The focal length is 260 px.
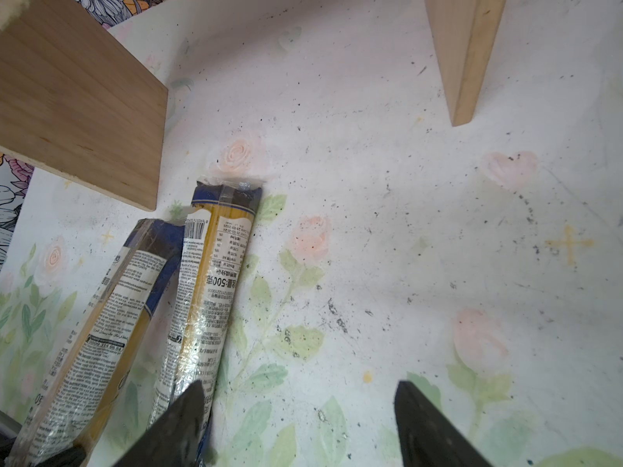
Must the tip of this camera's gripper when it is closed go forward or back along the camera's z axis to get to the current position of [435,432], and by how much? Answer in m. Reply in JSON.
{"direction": "back", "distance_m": 0.024}

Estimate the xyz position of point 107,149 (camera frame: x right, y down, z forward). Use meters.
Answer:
(-0.250, -0.095, 0.313)

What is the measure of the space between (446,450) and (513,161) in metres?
0.229

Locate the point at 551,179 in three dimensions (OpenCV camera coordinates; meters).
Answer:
(0.181, -0.038, 0.209)

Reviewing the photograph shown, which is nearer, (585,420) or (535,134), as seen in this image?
(585,420)

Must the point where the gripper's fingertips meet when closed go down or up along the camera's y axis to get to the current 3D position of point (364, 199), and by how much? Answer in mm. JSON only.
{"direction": "up", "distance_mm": 85}

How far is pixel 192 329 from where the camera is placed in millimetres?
248

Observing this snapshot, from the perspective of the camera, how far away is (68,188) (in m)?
0.465

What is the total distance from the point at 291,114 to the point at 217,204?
135 millimetres

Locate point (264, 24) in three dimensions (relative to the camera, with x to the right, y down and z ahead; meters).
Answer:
(-0.067, -0.272, 0.376)

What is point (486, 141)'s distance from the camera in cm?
23.2

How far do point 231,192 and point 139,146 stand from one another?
0.183m

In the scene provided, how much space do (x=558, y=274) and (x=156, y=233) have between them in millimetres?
361

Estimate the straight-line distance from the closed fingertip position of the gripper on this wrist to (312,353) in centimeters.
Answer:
15.3

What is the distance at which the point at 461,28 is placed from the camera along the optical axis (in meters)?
0.180

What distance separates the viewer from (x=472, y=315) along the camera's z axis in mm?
203

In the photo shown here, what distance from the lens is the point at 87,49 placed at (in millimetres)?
314

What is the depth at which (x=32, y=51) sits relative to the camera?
10.31 inches

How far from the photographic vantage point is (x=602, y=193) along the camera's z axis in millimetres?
196

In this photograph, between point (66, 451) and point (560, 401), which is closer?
point (560, 401)

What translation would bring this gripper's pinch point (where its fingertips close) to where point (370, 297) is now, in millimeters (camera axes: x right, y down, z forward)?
(56, -1, 140)

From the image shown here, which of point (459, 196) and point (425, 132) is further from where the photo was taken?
point (425, 132)

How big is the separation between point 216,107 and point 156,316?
273 millimetres

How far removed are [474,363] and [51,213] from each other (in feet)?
2.212

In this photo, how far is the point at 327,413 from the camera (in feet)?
0.718
